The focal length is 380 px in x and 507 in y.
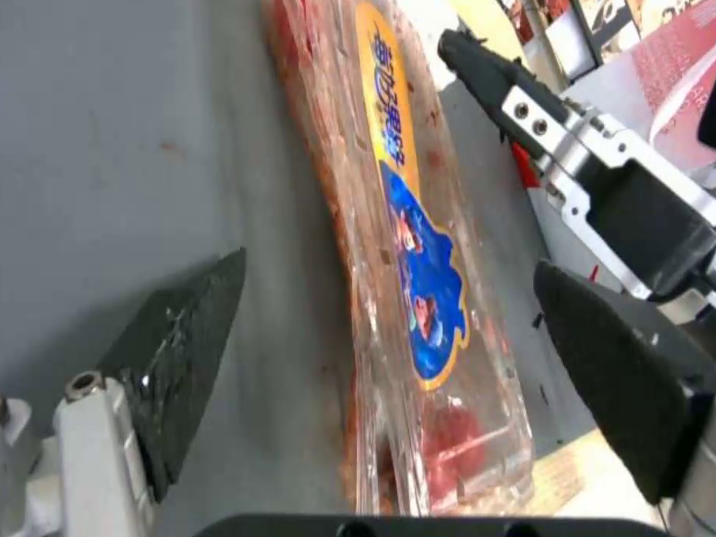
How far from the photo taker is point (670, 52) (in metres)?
0.333

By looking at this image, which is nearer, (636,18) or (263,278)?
(263,278)

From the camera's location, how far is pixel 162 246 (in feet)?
0.382

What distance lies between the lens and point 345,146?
0.135m

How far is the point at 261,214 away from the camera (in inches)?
5.82

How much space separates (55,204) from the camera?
0.100m

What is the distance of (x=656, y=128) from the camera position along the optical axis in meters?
0.288

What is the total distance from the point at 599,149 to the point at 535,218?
28.0 centimetres

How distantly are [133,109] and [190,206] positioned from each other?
0.030m

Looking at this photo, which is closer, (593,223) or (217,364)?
(217,364)

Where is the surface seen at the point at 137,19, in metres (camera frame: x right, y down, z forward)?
(-0.080, -0.068, 0.136)

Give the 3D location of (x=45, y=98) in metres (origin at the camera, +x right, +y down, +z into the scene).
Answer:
(-0.089, -0.036, 0.106)

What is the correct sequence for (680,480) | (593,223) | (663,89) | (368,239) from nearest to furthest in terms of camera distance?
(680,480)
(368,239)
(593,223)
(663,89)

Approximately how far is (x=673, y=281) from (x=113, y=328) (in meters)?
0.198

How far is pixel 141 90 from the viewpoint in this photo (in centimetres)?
12.8

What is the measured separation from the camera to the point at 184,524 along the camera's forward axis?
0.098 meters

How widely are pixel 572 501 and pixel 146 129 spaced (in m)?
0.295
